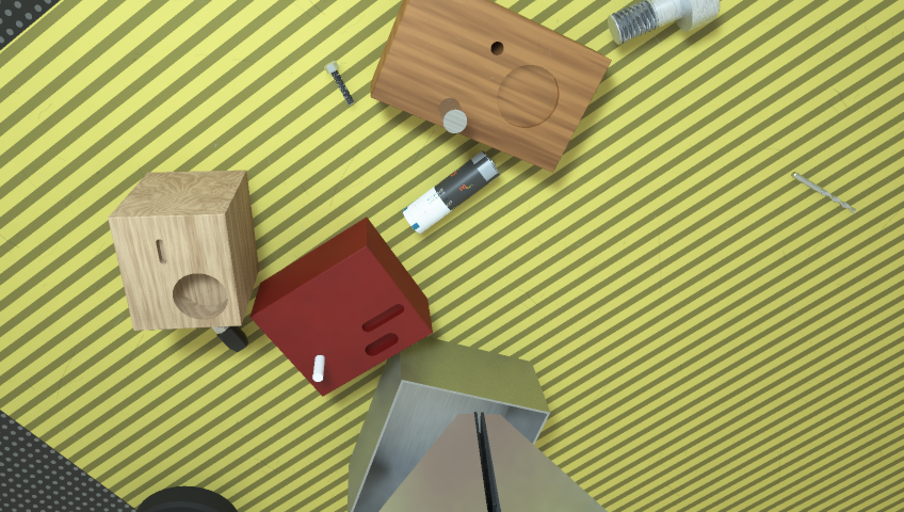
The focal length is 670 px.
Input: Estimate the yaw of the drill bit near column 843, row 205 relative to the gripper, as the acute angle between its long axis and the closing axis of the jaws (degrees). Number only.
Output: 28
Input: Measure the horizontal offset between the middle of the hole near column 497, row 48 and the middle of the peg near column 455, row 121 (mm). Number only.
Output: 45
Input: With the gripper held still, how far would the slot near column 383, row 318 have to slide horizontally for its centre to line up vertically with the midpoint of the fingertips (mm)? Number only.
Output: 140
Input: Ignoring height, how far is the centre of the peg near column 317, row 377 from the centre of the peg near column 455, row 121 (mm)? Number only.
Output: 195
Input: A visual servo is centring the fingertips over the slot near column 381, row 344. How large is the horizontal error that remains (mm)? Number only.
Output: 161
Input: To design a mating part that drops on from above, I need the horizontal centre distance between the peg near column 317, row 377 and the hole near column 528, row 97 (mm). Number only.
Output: 227
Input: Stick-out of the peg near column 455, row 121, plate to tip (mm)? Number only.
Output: 28
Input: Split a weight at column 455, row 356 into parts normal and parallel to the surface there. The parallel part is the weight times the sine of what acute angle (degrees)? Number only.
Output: 90
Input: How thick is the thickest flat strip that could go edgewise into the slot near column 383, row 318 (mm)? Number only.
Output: 8
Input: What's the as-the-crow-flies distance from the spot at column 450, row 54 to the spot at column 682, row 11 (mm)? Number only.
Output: 147
